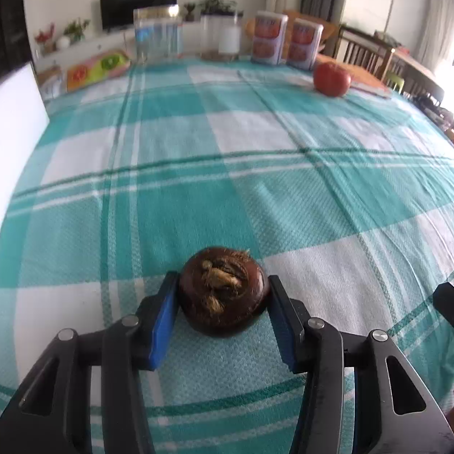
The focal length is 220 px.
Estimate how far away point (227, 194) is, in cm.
16.2
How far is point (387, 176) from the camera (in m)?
0.197
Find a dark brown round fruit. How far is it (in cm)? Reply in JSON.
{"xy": [223, 291], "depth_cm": 9.3}
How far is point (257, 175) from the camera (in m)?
0.175
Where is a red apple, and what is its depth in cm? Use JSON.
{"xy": [332, 78], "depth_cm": 27.4}
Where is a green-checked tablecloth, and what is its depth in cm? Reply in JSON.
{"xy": [260, 186], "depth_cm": 16.8}
